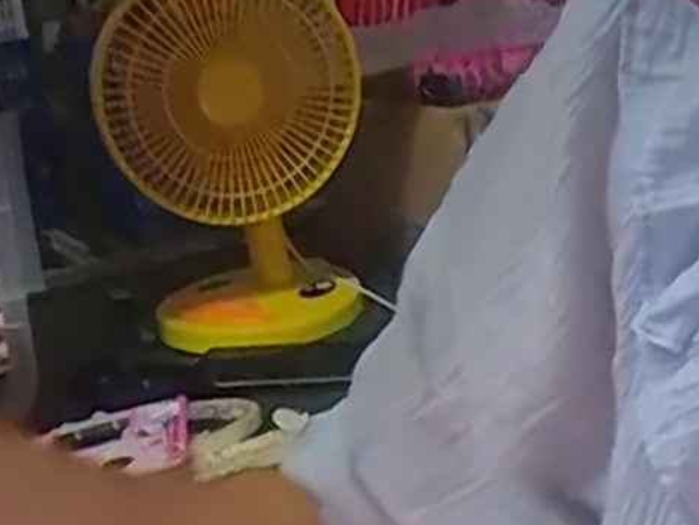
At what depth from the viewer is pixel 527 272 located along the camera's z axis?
0.291m

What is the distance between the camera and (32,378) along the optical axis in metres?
0.724

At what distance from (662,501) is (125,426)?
494mm

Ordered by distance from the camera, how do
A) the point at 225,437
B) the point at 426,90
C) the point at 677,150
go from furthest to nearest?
the point at 426,90, the point at 225,437, the point at 677,150

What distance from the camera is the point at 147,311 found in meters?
1.033

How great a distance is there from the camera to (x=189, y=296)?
957 millimetres

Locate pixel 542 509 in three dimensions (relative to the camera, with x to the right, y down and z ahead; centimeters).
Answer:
(5.8, 7.4, 29.2)

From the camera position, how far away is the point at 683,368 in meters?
0.244

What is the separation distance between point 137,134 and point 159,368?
19.3cm

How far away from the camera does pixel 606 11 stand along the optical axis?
0.271 metres

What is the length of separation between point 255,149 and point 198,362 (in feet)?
0.613

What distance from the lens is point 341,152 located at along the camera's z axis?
0.850 m

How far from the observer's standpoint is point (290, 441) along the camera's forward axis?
2.196 feet

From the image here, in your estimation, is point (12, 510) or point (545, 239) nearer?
point (12, 510)

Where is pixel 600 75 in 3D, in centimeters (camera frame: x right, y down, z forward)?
(6.9, -5.1, 27.2)

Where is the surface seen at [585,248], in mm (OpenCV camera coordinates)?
(68, -4, 282)

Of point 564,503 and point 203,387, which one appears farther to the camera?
point 203,387

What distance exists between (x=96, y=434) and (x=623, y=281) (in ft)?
1.691

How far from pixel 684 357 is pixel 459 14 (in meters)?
1.598

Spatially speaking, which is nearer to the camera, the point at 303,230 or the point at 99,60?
the point at 99,60

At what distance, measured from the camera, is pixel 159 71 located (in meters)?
0.783

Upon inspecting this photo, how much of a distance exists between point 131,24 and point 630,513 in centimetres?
60.2

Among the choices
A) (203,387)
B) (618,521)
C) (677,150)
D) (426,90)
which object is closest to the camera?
(677,150)
